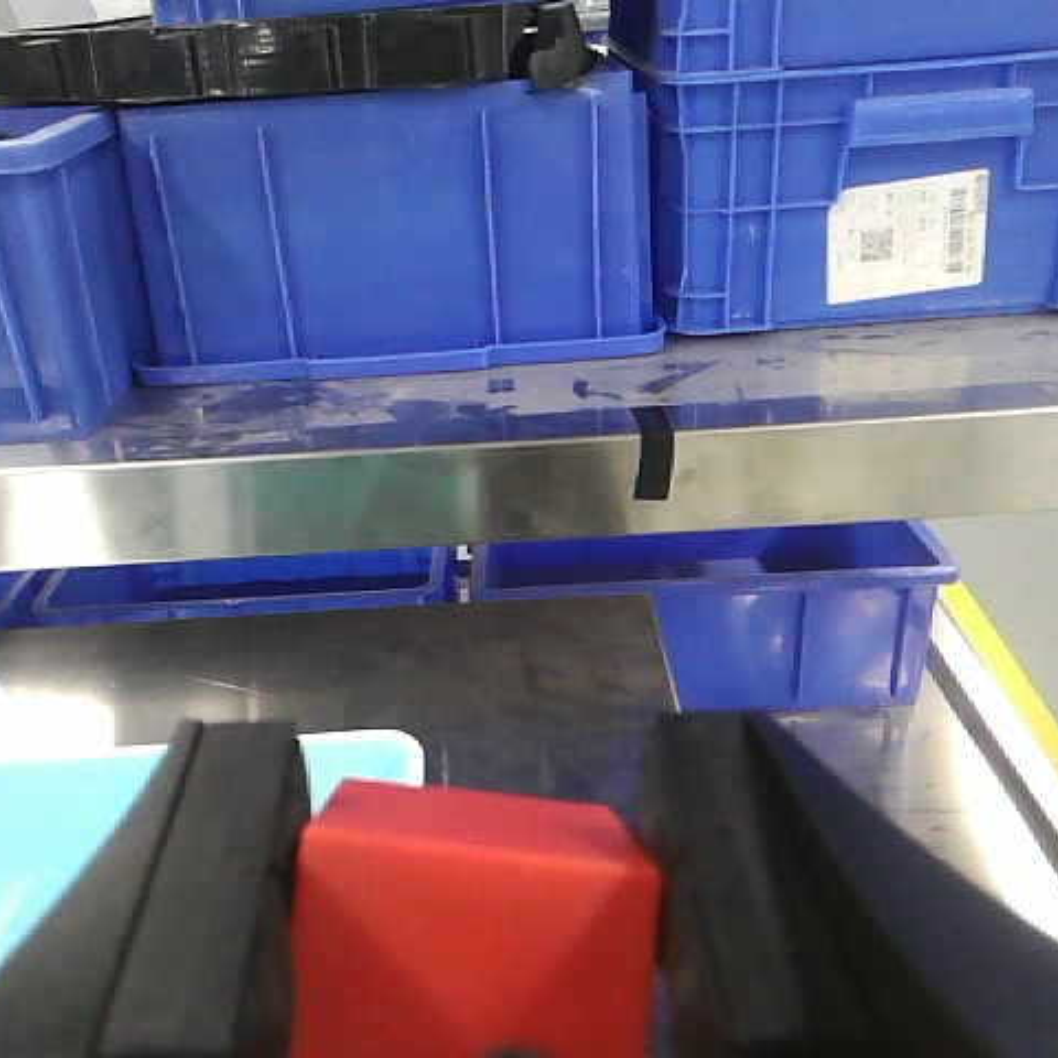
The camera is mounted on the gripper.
- What does the blue crate at (455, 230) measure lengthwise? [centimeters] Round it.
= 33
- Tell me the distance from the viewpoint to the blue crate at (455, 230). [centimeters] Round it.
= 70
- I'm wondering whether the blue crate at (455, 230) is less wide than 8.8 cm.
= no
